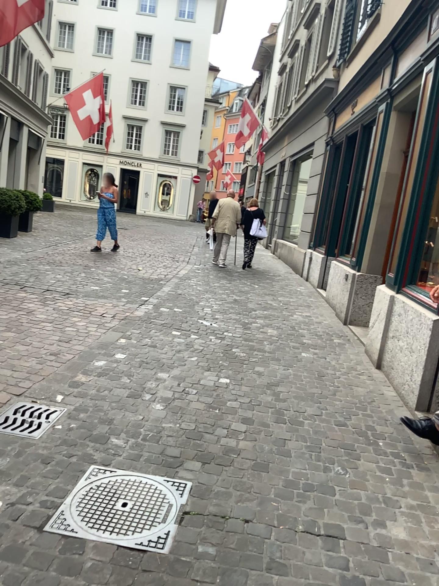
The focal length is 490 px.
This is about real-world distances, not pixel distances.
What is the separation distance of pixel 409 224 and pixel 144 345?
2693 mm

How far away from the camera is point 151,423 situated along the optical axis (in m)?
2.92

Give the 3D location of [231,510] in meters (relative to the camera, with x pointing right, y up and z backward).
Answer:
(0.05, -1.00, -2.17)

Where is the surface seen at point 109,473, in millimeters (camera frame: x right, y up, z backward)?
(-528, -906, -2354)

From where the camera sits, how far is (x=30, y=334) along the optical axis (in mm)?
4168

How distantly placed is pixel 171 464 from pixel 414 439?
157 cm

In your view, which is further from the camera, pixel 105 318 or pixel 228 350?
pixel 105 318

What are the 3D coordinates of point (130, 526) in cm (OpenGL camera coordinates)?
(-36, -98, -199)

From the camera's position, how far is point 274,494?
2.32 meters

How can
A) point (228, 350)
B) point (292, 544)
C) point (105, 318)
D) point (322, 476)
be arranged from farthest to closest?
point (105, 318) > point (228, 350) > point (322, 476) > point (292, 544)

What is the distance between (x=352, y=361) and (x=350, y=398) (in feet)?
3.20

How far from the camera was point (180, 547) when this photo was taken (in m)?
1.91

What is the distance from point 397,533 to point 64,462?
1.60m

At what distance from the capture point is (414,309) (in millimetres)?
3887

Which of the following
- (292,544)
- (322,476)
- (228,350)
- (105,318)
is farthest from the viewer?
(105,318)

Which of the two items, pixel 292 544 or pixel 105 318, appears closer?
pixel 292 544

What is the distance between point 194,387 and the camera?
3566 mm

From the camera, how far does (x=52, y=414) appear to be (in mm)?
2877

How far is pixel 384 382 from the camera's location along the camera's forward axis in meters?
4.06

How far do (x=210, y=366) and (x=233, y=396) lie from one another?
59 centimetres

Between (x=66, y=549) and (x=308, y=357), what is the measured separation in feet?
10.2

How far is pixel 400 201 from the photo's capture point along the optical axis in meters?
4.65
